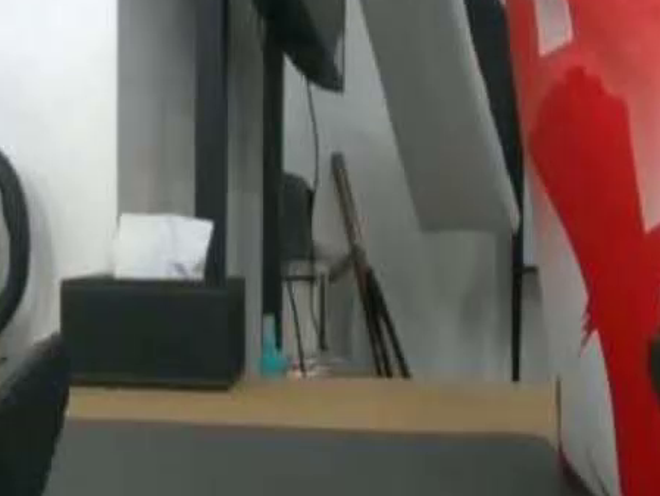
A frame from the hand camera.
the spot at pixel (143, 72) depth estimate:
100 centimetres
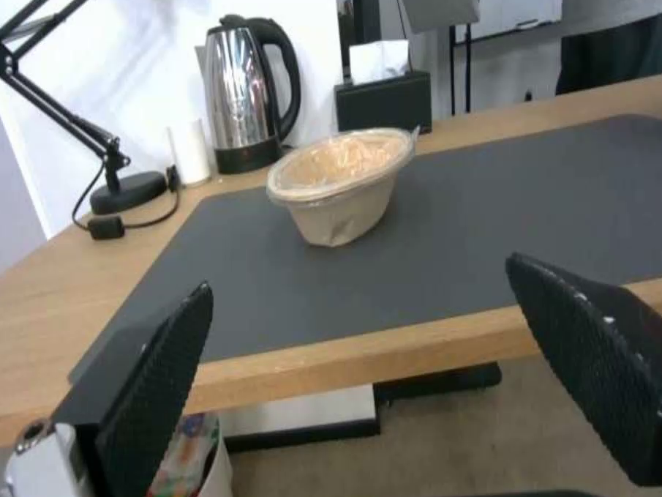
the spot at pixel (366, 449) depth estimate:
118 centimetres
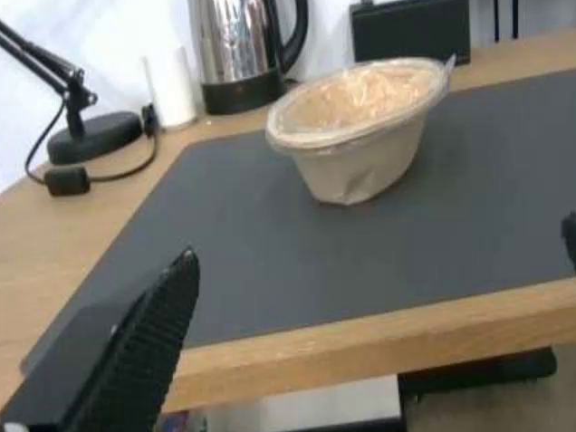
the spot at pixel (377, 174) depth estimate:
35 centimetres
